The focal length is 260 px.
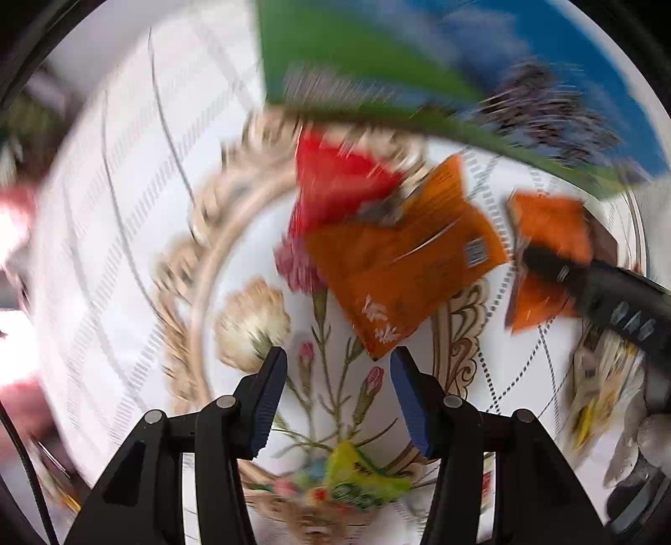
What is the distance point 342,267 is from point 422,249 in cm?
4.4

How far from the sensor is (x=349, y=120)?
5.51 inches

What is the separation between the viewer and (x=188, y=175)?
0.440ft

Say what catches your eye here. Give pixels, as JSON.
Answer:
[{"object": "red packet", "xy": [336, 185]}]

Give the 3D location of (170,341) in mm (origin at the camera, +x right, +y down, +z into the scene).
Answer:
(-106, 37, 137)

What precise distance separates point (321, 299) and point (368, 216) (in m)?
0.052

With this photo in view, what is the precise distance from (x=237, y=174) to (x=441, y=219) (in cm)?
12.3

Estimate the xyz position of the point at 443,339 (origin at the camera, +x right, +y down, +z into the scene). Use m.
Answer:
(0.065, 0.034, 0.144)

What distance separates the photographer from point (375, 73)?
0.098 m

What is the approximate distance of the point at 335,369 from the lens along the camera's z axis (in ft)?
0.467

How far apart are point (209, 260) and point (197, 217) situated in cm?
2.8

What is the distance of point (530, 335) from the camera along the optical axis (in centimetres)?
14.5

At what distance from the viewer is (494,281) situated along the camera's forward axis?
5.75 inches

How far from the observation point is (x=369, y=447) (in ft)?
0.466

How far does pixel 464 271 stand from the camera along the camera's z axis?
0.447ft
